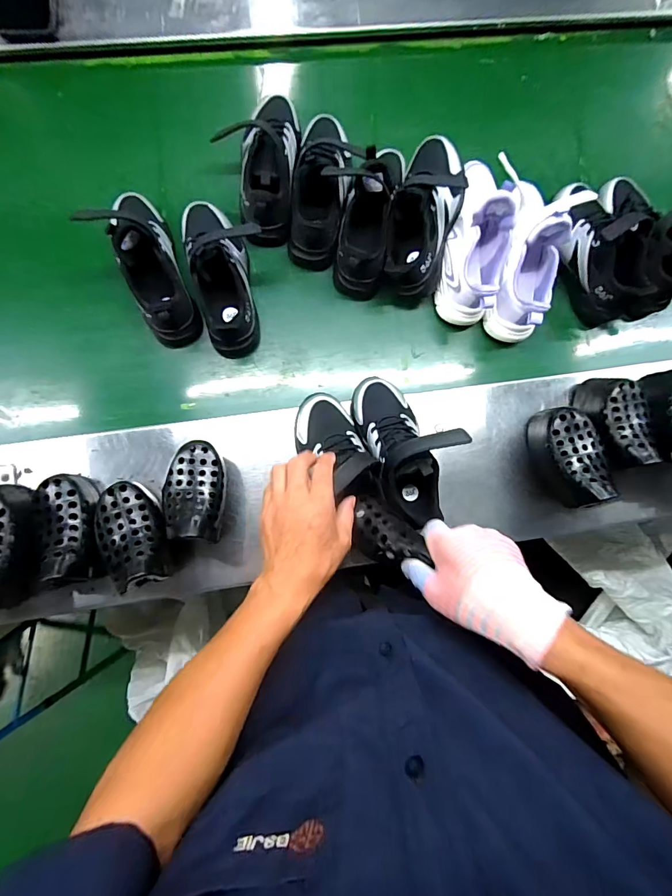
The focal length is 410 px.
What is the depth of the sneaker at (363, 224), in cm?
58.3
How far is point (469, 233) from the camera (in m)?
0.548
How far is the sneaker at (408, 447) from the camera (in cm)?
52.4
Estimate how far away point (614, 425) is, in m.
0.530
